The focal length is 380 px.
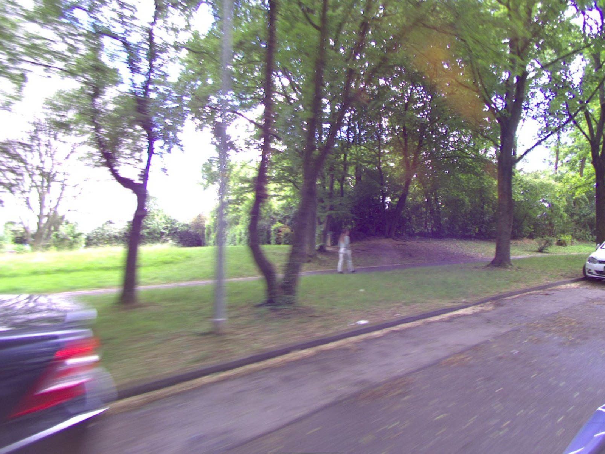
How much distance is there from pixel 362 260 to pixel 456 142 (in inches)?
574

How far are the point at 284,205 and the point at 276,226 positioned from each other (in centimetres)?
361

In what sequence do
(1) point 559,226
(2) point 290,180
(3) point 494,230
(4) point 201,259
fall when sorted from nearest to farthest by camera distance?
(4) point 201,259
(2) point 290,180
(3) point 494,230
(1) point 559,226

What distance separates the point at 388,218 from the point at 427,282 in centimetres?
1534

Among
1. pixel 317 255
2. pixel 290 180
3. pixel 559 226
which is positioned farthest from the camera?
pixel 559 226

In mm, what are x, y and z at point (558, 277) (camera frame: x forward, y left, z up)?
(10940, -7536, -1415)

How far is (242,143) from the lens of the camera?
22.4 m

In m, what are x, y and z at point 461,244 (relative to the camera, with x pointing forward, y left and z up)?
(24.99, -10.63, -1.11)

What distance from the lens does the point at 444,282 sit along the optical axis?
9.60 meters

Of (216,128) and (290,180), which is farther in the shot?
(290,180)

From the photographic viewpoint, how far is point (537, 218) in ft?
106

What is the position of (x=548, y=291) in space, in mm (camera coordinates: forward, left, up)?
(8916, -5910, -1486)

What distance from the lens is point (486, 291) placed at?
8530 millimetres

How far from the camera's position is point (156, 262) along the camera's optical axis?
562 inches

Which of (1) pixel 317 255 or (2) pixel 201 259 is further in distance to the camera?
(1) pixel 317 255

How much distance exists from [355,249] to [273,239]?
717 centimetres

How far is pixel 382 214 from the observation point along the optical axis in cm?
2664

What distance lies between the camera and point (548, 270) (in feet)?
39.1

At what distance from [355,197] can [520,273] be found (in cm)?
1744

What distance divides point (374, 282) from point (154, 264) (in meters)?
8.45

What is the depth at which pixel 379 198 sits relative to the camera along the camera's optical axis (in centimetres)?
3011

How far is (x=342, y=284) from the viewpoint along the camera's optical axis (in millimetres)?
9067

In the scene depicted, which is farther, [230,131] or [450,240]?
[450,240]
